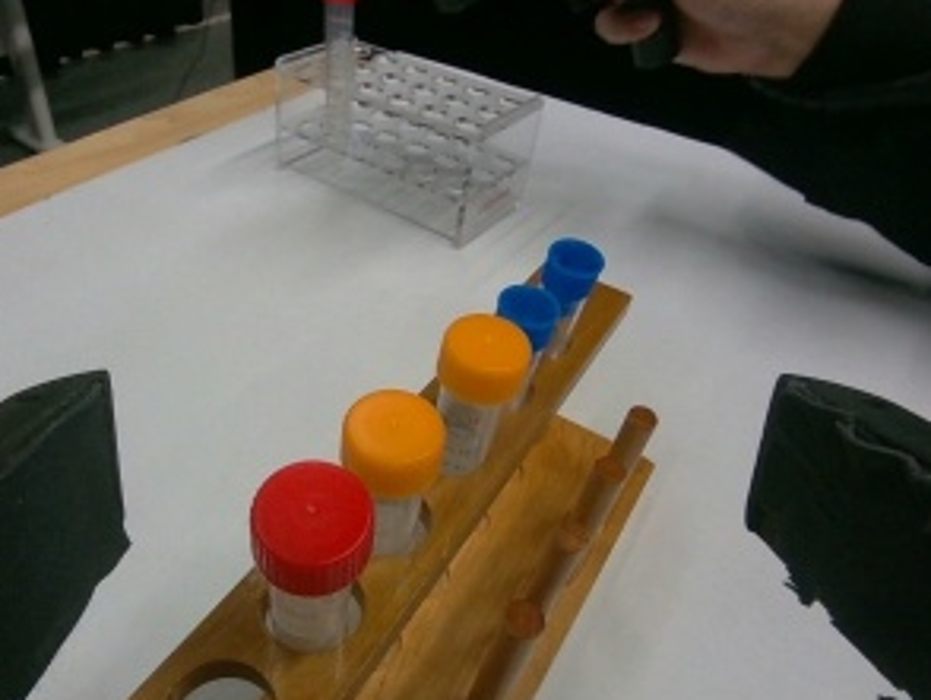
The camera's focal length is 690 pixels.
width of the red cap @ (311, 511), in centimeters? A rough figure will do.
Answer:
Maybe 2 cm.
